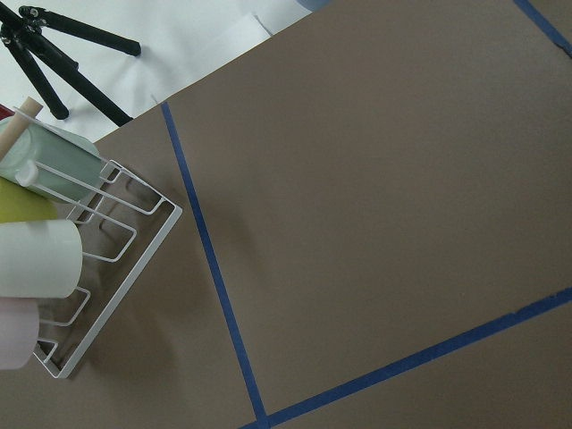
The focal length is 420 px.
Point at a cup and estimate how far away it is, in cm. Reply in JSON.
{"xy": [40, 252], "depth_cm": 36.0}
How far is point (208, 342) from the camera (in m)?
0.413
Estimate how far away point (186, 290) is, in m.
0.439
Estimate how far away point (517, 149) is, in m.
0.373
